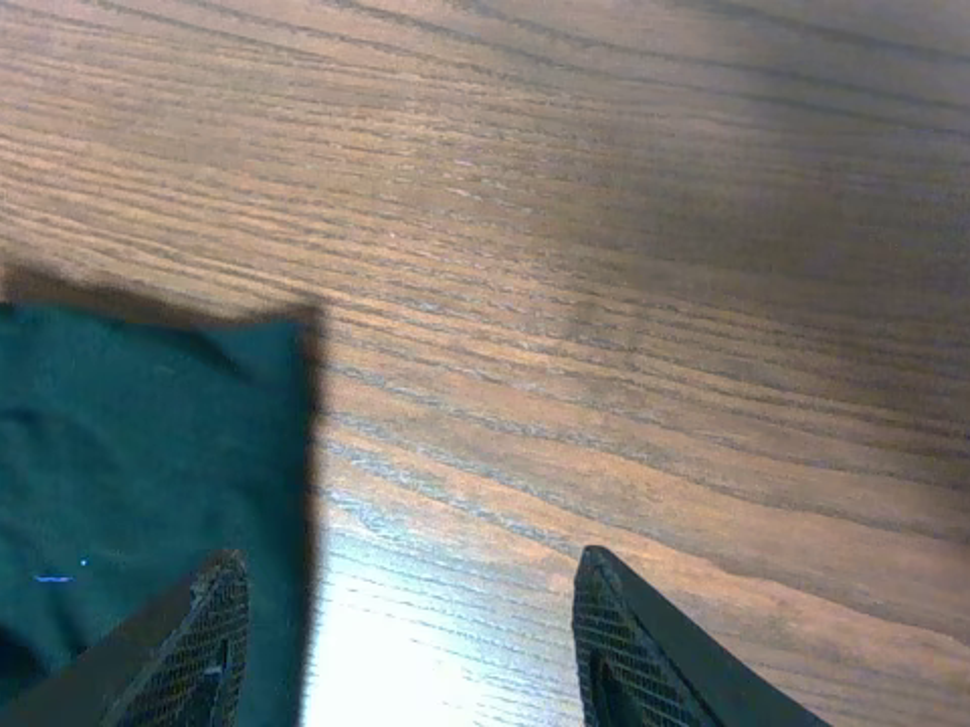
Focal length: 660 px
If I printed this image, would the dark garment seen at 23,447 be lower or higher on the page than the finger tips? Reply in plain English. In the image, the dark garment seen at 23,447 appears higher than the finger tips.
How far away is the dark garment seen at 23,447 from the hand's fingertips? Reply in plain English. The dark garment seen at 23,447 sits 244mm from the gripper's fingertips.
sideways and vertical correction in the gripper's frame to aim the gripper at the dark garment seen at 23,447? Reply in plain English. The sideways and vertical offset from the gripper's axis to the dark garment seen at 23,447 is 165mm to the left and 77mm down.
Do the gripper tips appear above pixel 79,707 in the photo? Yes.
